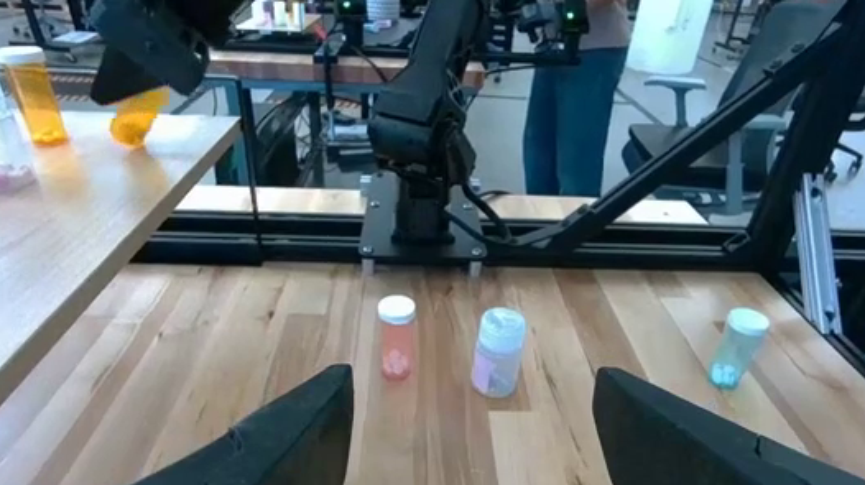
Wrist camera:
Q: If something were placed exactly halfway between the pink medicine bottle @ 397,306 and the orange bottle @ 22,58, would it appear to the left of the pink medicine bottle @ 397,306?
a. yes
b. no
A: a. yes
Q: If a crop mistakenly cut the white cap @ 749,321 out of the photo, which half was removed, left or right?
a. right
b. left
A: a. right
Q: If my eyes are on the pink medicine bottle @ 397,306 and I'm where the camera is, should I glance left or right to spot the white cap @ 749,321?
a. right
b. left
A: a. right
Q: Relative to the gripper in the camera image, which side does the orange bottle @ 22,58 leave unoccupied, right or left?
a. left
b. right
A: b. right
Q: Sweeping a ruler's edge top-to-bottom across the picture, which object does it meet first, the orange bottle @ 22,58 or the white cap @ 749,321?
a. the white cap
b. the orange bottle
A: b. the orange bottle
